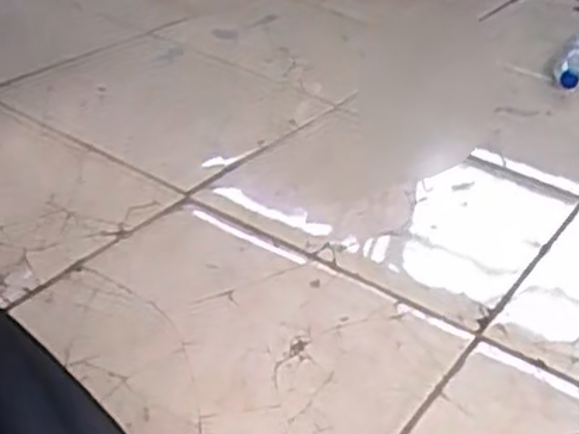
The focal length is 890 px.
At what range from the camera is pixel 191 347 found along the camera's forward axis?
91.5 cm

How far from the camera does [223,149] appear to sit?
1433 millimetres

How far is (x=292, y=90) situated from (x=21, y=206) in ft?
1.83

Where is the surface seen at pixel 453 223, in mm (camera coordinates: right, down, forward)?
(211, 8, 1184)

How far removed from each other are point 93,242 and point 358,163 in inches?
22.70

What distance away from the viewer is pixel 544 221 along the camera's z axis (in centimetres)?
121.9

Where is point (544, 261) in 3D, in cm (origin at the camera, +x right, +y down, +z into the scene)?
(31.2, 5.4, 114.0)

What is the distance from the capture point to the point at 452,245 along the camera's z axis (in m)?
1.15

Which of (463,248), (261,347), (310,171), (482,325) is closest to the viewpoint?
(261,347)

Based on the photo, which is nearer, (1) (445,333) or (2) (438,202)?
(1) (445,333)

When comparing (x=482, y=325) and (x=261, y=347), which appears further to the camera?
(x=482, y=325)

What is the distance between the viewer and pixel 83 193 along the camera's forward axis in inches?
48.59

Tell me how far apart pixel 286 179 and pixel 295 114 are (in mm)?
140

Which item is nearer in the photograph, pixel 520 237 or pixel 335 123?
pixel 520 237

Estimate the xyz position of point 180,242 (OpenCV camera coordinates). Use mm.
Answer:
(-130, 31, 1055)

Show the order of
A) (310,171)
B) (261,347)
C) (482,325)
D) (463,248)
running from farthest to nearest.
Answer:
(310,171) > (463,248) > (482,325) > (261,347)

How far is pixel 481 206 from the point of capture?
4.024 ft

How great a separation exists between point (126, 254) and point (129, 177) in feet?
0.74

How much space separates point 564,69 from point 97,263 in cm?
94.2

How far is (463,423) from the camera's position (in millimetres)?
877

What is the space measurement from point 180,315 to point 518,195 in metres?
0.55

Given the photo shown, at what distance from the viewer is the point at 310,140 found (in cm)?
139.1

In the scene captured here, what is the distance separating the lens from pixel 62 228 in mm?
1049
